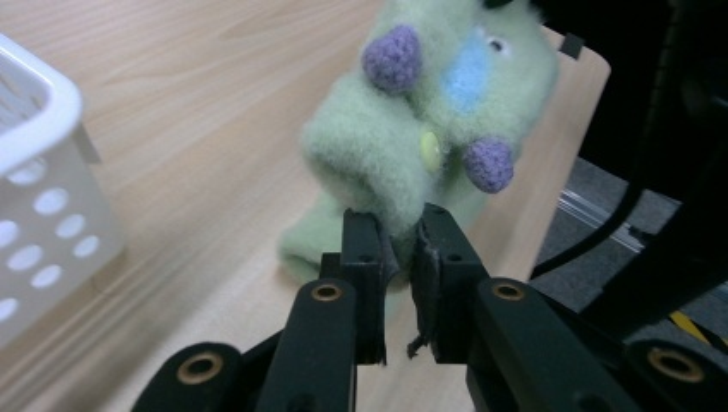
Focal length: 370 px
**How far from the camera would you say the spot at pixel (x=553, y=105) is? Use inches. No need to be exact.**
~12 inches

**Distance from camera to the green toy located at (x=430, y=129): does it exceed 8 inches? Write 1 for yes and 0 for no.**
0

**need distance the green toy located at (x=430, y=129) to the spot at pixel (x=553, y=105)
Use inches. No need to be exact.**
~10 inches

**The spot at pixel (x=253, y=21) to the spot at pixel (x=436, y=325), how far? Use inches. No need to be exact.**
~11 inches

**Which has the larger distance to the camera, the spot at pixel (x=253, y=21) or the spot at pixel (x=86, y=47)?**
the spot at pixel (x=253, y=21)

